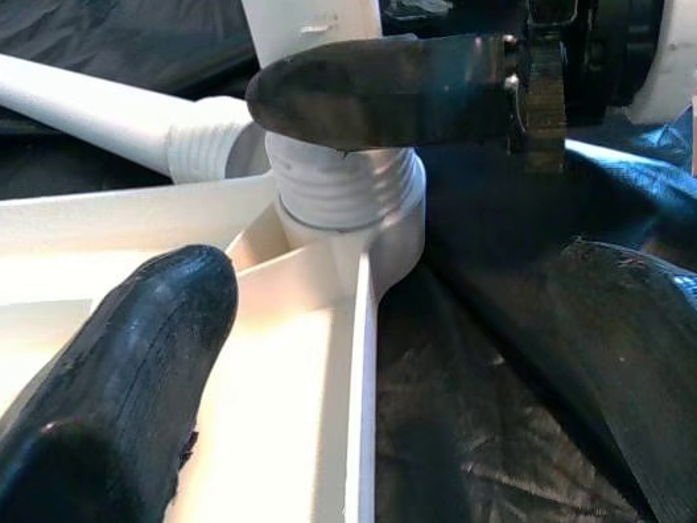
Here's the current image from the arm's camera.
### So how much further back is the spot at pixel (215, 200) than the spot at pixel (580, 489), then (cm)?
7.2 cm

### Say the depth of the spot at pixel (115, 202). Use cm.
22.7 cm

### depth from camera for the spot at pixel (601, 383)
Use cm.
8.7 cm

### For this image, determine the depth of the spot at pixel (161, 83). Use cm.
33.1 cm

